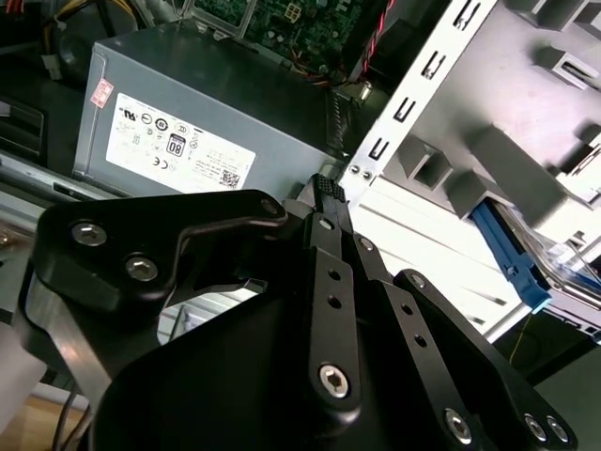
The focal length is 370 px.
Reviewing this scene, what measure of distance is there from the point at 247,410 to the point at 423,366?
3.7 centimetres

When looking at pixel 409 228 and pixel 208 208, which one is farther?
pixel 409 228

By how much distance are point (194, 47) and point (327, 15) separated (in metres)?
0.111

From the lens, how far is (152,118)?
0.198 m

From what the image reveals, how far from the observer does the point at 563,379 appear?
1709 millimetres

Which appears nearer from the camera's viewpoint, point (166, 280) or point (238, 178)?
point (166, 280)

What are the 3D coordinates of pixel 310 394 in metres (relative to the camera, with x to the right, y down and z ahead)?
(0.002, 0.028, 0.060)

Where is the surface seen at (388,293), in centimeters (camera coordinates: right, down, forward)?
(2.4, 1.9, 9.8)

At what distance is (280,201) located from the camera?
0.723 feet

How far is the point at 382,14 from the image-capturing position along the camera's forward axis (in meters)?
0.156

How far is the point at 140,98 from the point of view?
0.629ft

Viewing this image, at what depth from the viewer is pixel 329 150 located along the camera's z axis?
0.208m

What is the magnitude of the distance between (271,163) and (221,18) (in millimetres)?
158

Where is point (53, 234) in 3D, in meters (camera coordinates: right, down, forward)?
(-0.046, 0.002, 0.069)

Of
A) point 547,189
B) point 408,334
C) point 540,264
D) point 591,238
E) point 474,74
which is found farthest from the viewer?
point 591,238

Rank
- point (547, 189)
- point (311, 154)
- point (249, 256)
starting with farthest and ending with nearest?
1. point (547, 189)
2. point (311, 154)
3. point (249, 256)

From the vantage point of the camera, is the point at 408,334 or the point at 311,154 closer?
the point at 408,334

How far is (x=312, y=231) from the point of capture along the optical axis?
0.117 m

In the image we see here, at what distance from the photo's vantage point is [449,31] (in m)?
0.153

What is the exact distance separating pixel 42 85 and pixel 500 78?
392 millimetres

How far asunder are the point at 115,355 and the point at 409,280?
85 mm

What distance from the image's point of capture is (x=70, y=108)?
12.00 inches

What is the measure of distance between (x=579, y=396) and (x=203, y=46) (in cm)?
210.1
